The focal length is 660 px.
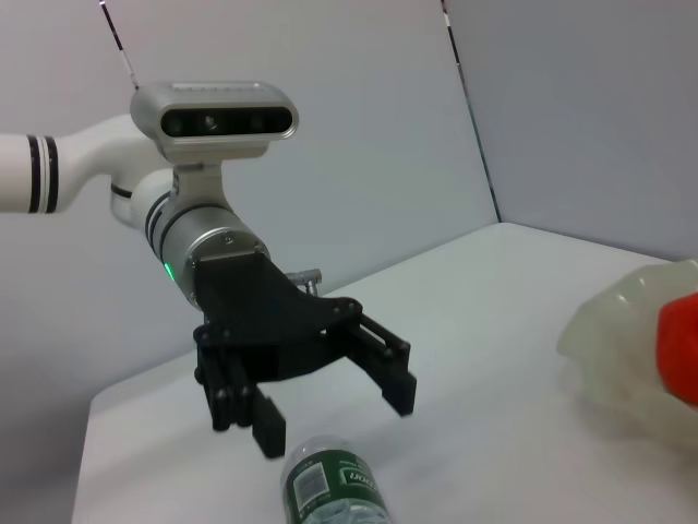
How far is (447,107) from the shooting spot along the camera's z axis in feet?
2.93

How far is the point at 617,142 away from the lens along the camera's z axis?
26.12 inches

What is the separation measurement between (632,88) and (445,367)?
31.0cm

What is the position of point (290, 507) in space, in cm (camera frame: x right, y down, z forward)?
(-3.9, 14.5, 39.5)

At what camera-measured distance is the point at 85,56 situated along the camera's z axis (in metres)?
0.76

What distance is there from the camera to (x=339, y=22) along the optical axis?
825 mm

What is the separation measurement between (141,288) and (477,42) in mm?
521

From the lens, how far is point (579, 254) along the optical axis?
0.74 m

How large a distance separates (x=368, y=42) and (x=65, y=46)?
0.35 m

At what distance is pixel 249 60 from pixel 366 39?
0.15 meters

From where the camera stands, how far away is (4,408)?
2.693ft

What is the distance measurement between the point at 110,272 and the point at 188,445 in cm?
29.6

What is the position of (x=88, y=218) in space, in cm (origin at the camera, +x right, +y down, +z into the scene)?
(-32.2, -5.4, 80.1)

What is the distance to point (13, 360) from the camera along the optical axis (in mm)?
811

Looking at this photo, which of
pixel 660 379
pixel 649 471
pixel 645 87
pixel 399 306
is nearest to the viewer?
pixel 649 471

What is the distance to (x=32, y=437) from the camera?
0.84m

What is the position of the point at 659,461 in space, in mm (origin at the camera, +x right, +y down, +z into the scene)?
(183, 119, 403)

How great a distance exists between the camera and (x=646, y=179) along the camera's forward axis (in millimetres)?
646

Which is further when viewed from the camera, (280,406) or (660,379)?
(280,406)

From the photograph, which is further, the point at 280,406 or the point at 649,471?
the point at 280,406

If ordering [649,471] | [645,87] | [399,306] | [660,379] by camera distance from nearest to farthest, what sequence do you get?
[649,471]
[660,379]
[645,87]
[399,306]

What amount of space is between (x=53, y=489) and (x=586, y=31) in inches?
32.68

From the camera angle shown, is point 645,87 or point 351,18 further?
point 351,18
